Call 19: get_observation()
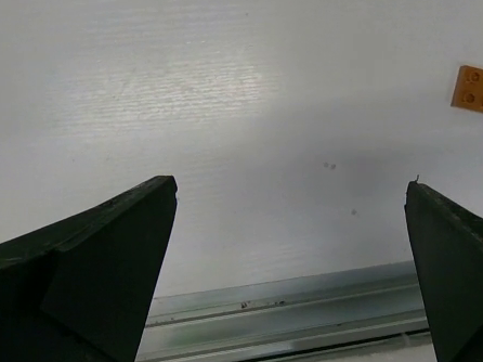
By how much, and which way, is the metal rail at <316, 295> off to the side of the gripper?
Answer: Right: 15mm
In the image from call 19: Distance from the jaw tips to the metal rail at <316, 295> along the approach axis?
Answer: 37mm
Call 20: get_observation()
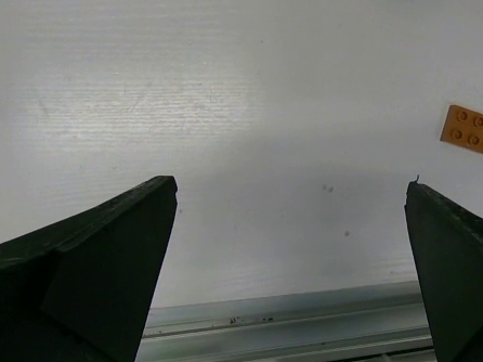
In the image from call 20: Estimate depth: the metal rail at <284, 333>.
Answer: 348mm
